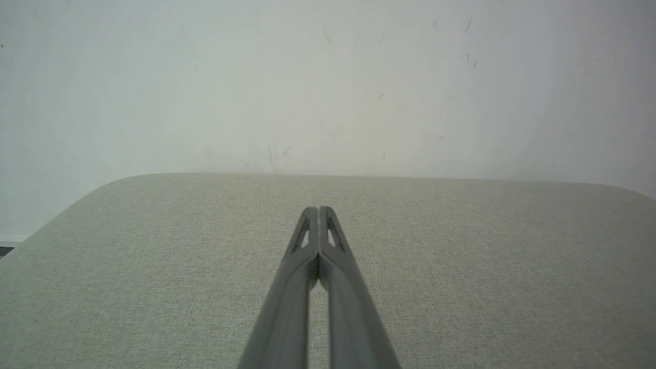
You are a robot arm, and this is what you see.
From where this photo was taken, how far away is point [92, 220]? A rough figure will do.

Looks like 13 inches.

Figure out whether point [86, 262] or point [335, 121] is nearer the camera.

Point [86, 262] is closer.

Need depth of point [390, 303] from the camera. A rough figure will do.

Roughly 8 inches.

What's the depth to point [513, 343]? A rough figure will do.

Estimated at 7 inches.

